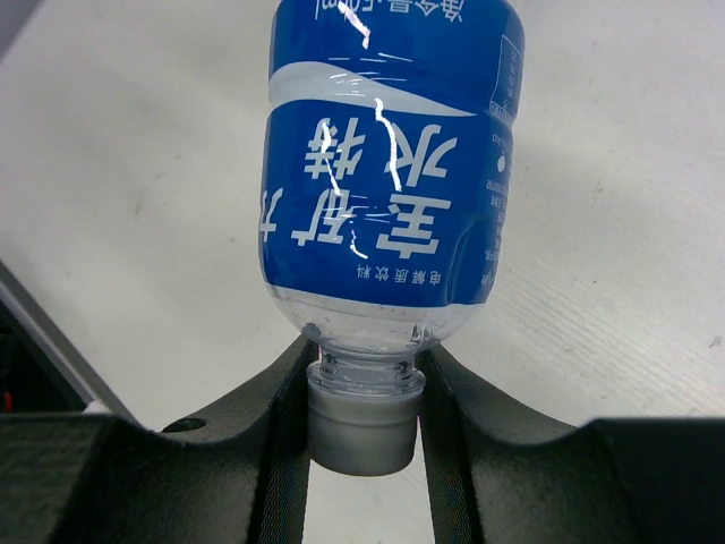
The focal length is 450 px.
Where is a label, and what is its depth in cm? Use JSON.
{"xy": [385, 193], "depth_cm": 8.5}
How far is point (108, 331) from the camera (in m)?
0.34
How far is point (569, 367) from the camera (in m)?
0.25
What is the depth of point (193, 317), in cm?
32.4
